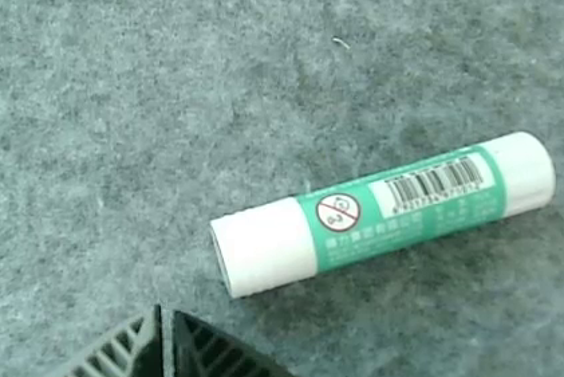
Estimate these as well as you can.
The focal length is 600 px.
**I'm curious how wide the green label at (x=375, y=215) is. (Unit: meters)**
0.018 m.

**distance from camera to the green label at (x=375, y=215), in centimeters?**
13.9 cm.

